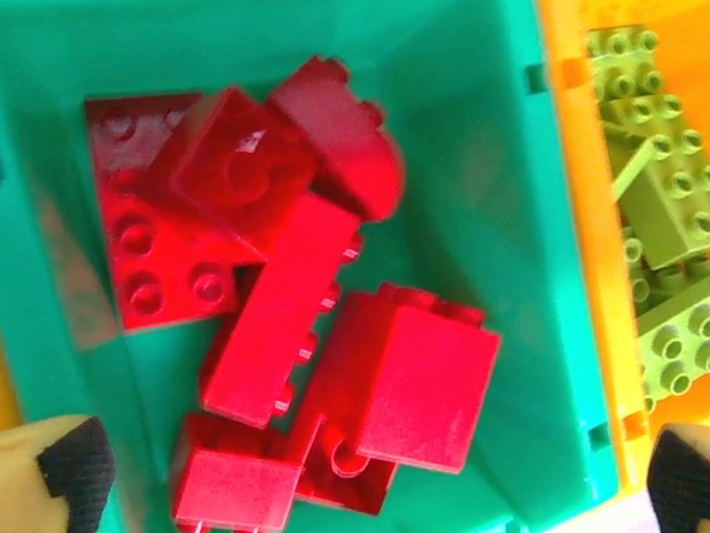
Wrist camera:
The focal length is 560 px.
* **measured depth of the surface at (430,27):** 142 millimetres
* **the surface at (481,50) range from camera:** 129 millimetres
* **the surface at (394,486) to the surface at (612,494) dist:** 71 millimetres
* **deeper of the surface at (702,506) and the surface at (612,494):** the surface at (612,494)
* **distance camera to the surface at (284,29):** 128 millimetres
